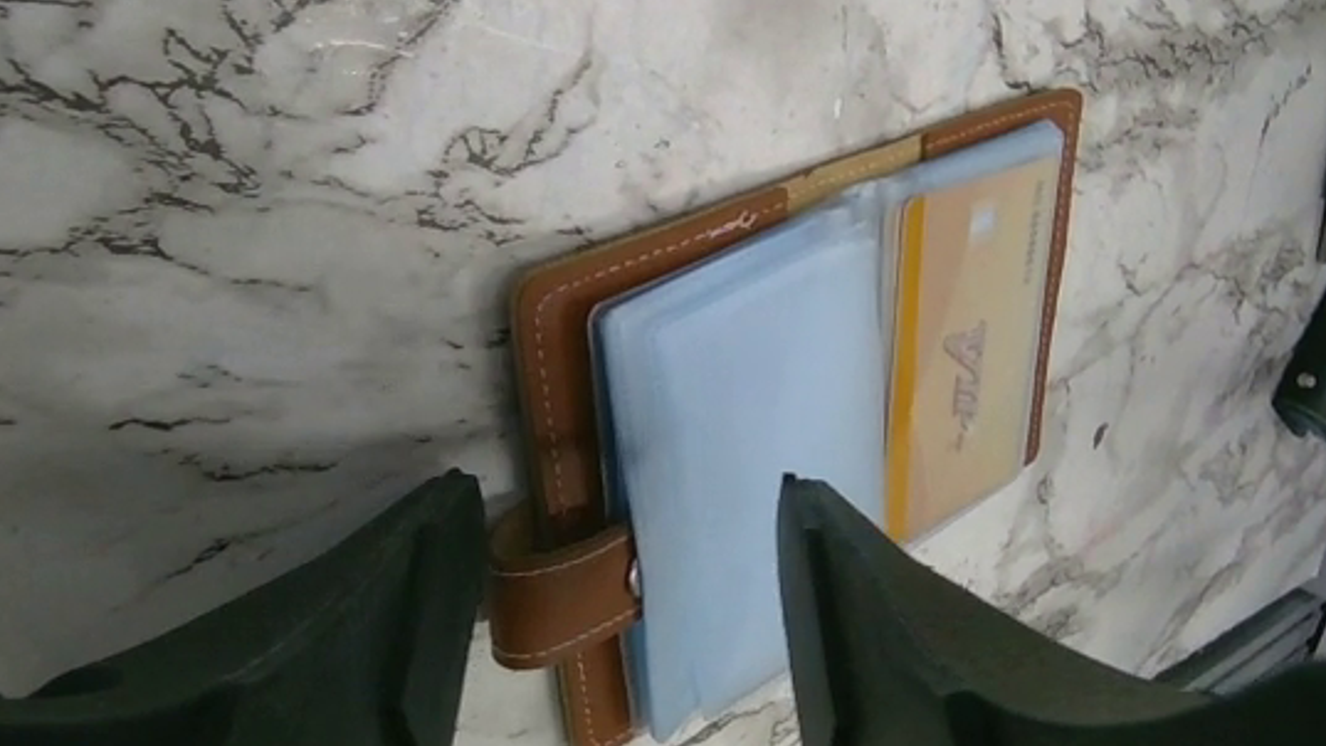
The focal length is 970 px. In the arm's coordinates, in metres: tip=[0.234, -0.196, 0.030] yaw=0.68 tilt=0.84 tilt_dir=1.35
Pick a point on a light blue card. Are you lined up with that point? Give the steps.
Light blue card: at (734, 438)
Where the gripper would land if lowered vertically: (576, 470)
Error right in the image ≈ 0.027 m
Error up in the image ≈ 0.000 m
Image right, in the arm's axes = (cos(yaw), sin(yaw)) = (cos(0.68), sin(0.68)) = (0.778, 0.629)
Image up, in the arm's axes = (-sin(yaw), cos(yaw)) = (-0.629, 0.778)
Move = error right · image right + error up · image up = 0.027 · (0.778, 0.629) + 0.000 · (-0.629, 0.778) = (0.021, 0.017) m
Target = tip + move = (0.234, -0.196) + (0.021, 0.017) = (0.255, -0.179) m
Distance to move = √(0.021² + 0.017²) = 0.027 m
Lined up (within 0.02 m)? 0.027 ≥ 0.02, so no
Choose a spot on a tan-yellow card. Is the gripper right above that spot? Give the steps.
Tan-yellow card: at (971, 352)
Where the gripper would land if lowered vertically: (576, 470)
Error right in the image ≈ 0.109 m
Error up in the image ≈ -0.006 m (measured parallel to the ground, though from here the point appears above the landing spot)
Image right, in the arm's axes = (cos(yaw), sin(yaw)) = (cos(0.68), sin(0.68)) = (0.778, 0.629)
Image up, in the arm's axes = (-sin(yaw), cos(yaw)) = (-0.629, 0.778)
Move = error right · image right + error up · image up = 0.109 · (0.778, 0.629) + (-0.006) · (-0.629, 0.778) = (0.089, 0.064) m
Target = tip + move = (0.234, -0.196) + (0.089, 0.064) = (0.323, -0.132) m
Distance to move = √(0.089² + 0.064²) = 0.110 m
Lined up (within 0.02 m)? 0.110 ≥ 0.02, so no
